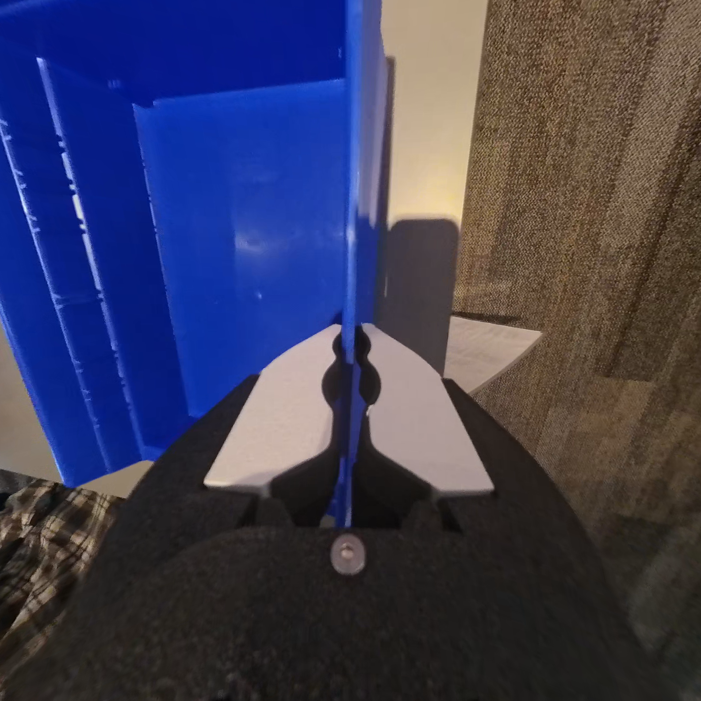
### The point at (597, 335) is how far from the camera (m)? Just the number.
0.855

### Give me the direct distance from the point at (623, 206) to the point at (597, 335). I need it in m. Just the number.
0.341

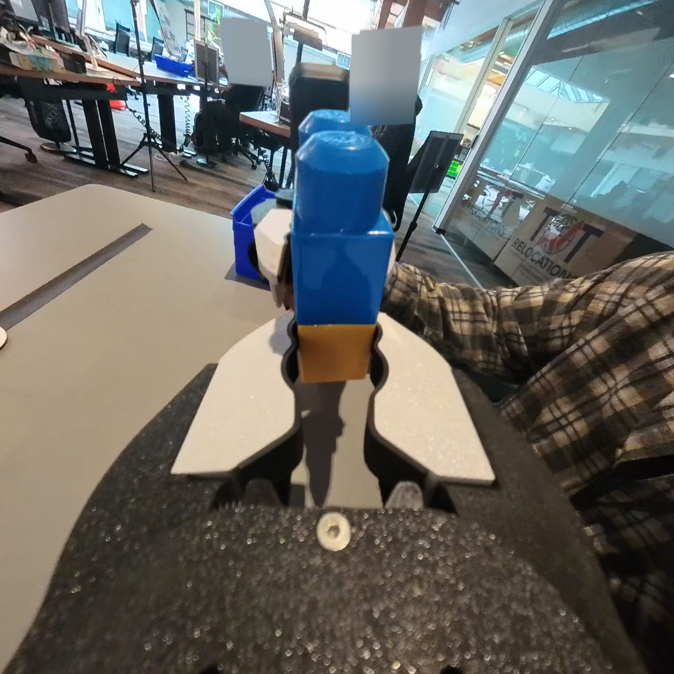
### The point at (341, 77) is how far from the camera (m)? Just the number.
0.196

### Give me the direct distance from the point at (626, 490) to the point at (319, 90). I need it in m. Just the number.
0.471

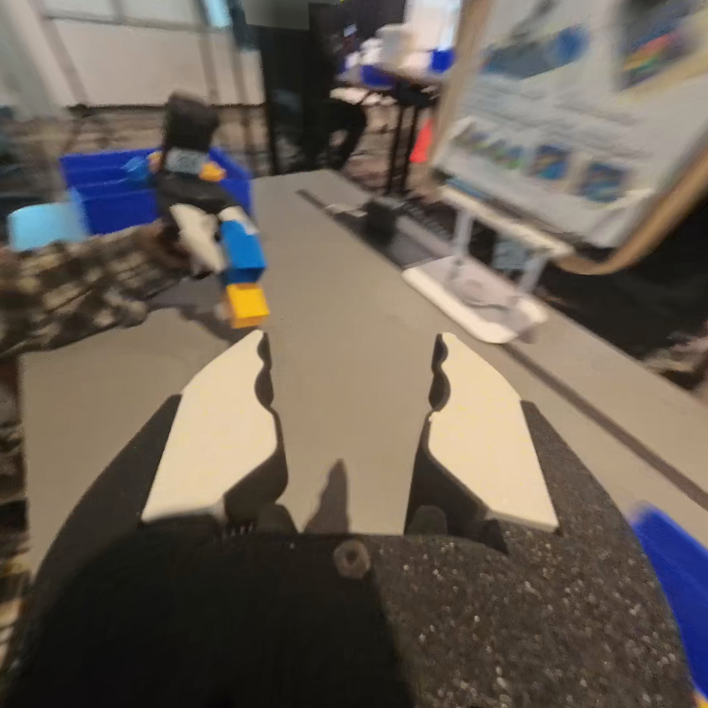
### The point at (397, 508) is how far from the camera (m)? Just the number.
0.301

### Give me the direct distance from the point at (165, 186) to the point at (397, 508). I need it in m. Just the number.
0.424

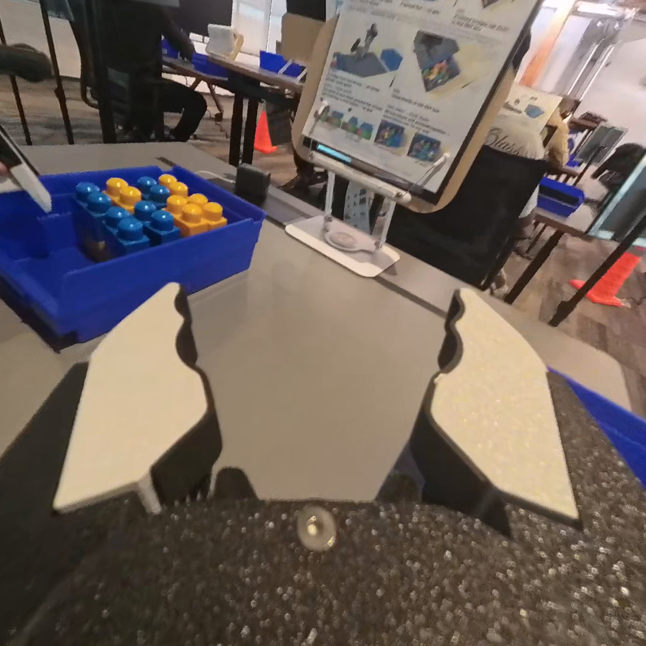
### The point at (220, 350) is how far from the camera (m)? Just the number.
0.397

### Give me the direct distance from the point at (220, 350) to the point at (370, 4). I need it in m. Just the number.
0.580

